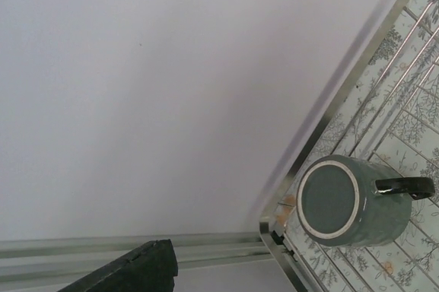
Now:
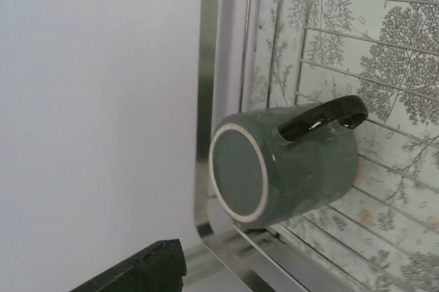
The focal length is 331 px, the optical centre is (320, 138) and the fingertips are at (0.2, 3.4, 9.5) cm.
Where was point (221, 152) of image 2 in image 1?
[317, 177]
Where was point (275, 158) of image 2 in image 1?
[366, 201]
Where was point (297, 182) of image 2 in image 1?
[371, 224]
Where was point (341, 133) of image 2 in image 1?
[406, 199]
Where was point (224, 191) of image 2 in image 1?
[305, 206]
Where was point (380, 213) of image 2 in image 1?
[402, 269]
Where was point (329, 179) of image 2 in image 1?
[387, 230]
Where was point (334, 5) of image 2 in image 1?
[428, 101]
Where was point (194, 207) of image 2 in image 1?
[264, 207]
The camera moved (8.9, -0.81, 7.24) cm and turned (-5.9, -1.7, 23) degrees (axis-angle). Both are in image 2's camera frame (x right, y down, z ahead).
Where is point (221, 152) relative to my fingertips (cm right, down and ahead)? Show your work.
Same point in image 1: (317, 177)
Lens distortion: small
With the camera's turn undone = (317, 177) rotated by (5.9, 1.7, -23) degrees = (335, 140)
Parallax in x = 335 - 221 = 114 px
Pixels from centre = 335 - 320 = 15 px
Depth = (focal length · move right - pixels from centre · move ahead) / parallax = (331 · 8.9 - 15 · 7.24) / 114 = (2945.9 - 108.6) / 114 = 2837.3 / 114 = 24.9 cm
Right of the camera ≈ -7.6 cm
Down from the camera ≈ 1.1 cm
Offset = (right, down, depth) - fingertips = (-7.6, 1.1, 24.9) - (0.2, 3.4, 9.5) = (-7.8, -2.3, 15.4) cm
Is that point where the fingertips would close? no
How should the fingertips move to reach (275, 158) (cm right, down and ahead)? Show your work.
Same point in image 1: (366, 201)
Lens distortion: small
With the camera's turn undone = (366, 201) rotated by (5.9, 1.7, -23) degrees = (389, 143)
Parallax in x = 389 - 275 = 114 px
Pixels from centre = 389 - 320 = 69 px
Depth = (focal length · move right - pixels from centre · move ahead) / parallax = (331 · 8.9 - 69 · 7.24) / 114 = (2945.9 - 499.56) / 114 = 2446.34 / 114 = 21.5 cm
Right of the camera = (x - centre x) · depth / focal length = (275 - 320) · 21.5 / 331 = -2.9 cm
Down from the camera = (y - centre y) · depth / focal length = (158 - 138) · 21.5 / 331 = 1.3 cm
Offset = (right, down, depth) - fingertips = (-2.9, 1.3, 21.5) - (0.2, 3.4, 9.5) = (-3.1, -2.1, 12.0) cm
Is that point where the fingertips would close? no
